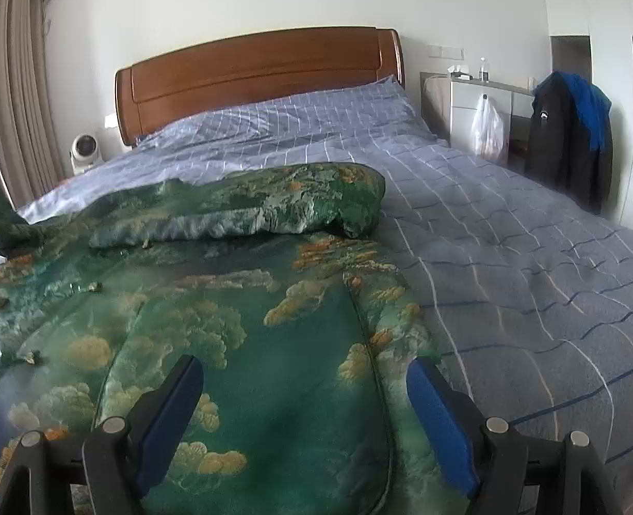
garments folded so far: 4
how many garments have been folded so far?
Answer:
4 garments
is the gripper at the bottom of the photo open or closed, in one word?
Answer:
open
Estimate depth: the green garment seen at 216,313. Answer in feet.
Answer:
Roughly 0.5 feet.
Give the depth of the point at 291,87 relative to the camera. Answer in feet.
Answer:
Roughly 5.5 feet.
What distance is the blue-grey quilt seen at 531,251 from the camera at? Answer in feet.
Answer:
Roughly 1.0 feet.
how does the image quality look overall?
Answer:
it's a bit soft and hazy, with fine detail smeared.
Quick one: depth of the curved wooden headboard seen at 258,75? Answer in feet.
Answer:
Roughly 5.4 feet.
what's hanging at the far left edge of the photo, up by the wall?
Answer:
a beige curtain
